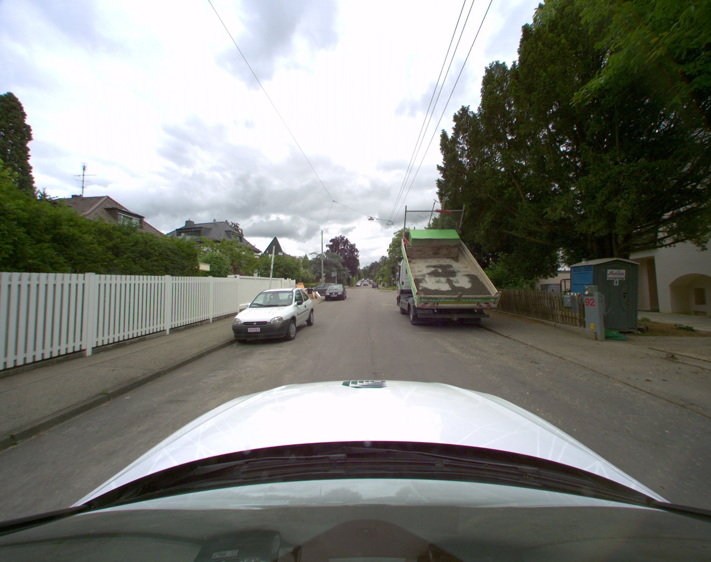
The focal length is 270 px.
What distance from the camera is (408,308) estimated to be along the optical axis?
10108 millimetres

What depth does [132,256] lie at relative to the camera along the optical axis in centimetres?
722

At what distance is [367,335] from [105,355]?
5.85 meters

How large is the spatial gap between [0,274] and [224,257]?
63.4 feet

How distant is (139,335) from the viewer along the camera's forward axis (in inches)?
264

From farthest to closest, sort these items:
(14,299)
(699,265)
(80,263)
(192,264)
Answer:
1. (699,265)
2. (192,264)
3. (80,263)
4. (14,299)

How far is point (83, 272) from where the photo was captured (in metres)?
5.93

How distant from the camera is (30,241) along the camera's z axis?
4732 mm

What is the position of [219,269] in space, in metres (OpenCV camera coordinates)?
(-11.45, -0.83, 21.58)

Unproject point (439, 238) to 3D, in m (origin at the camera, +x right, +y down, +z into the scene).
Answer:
(3.04, -1.55, 10.23)

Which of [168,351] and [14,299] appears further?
[168,351]

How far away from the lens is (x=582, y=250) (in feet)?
29.6

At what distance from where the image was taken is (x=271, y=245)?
10956mm

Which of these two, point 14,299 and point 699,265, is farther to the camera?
point 699,265

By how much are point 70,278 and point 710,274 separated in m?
20.3

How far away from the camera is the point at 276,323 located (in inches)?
270

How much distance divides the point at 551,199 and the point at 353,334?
6730 millimetres

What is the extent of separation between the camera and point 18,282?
172 inches

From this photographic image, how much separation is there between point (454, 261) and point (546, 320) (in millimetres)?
3584

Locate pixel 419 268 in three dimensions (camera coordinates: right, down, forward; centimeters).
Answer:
(219, -40, 995)

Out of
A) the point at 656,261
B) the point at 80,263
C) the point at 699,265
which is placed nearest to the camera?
the point at 80,263

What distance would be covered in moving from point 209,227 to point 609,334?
51.3 m

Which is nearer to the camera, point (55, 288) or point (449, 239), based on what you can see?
point (55, 288)
